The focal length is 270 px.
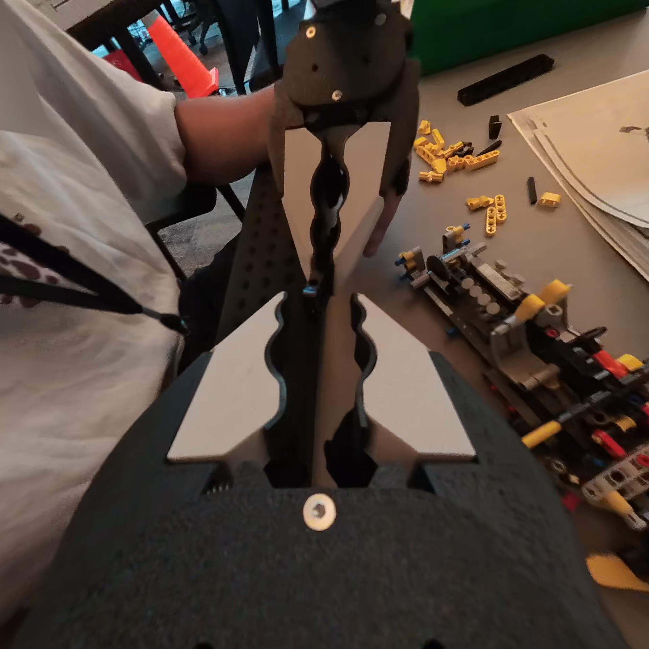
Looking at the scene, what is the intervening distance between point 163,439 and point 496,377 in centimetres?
20.1

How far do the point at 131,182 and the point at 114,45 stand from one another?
7.990 feet

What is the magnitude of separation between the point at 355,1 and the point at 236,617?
25.1cm

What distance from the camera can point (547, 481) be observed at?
5.8 cm

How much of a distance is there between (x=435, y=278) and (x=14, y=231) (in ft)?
0.93

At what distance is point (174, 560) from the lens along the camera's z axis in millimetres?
44

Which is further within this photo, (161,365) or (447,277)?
(161,365)

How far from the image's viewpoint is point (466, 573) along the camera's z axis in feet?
0.14

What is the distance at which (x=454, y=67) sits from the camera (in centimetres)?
36.5

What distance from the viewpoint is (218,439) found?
6.6 centimetres

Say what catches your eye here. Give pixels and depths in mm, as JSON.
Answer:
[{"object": "black perforated strip", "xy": [260, 245], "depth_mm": 282}]

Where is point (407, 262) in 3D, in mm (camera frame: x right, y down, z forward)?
(72, -54, 235)

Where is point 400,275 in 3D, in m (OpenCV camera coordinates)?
(0.070, -0.046, 0.254)

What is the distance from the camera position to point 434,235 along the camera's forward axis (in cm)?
26.3

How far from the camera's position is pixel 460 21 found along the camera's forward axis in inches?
12.64

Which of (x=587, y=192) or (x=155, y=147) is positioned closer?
(x=587, y=192)

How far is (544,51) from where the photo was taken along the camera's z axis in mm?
335

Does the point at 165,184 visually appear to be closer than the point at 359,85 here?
No
